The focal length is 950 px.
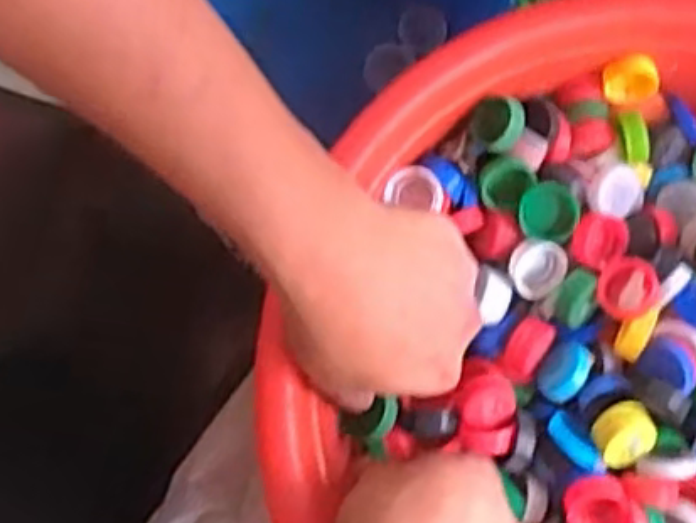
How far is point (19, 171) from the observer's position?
0.841m

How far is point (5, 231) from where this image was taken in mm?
850

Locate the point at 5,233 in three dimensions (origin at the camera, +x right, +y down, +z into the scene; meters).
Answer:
(-0.287, -0.028, 0.850)

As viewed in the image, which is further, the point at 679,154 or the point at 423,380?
the point at 679,154

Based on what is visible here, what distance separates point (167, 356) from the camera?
88.6cm

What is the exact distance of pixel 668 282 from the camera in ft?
1.623

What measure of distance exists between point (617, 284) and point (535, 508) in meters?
0.126

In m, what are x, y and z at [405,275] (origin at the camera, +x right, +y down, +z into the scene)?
(0.027, 0.005, 0.424)

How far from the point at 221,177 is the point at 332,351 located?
0.301ft

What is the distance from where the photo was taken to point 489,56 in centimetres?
48.2

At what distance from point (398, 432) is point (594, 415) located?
0.104 m

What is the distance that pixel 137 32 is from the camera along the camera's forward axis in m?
0.343

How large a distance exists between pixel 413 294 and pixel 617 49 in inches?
7.30

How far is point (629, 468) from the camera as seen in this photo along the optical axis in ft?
1.654

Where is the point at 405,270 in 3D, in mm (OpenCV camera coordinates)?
(27, 3, 423)

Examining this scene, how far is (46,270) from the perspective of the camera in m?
0.863

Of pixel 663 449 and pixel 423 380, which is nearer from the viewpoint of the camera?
pixel 423 380

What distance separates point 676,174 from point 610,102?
61 mm

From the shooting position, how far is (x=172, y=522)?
57.7cm

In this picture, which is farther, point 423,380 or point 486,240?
point 486,240
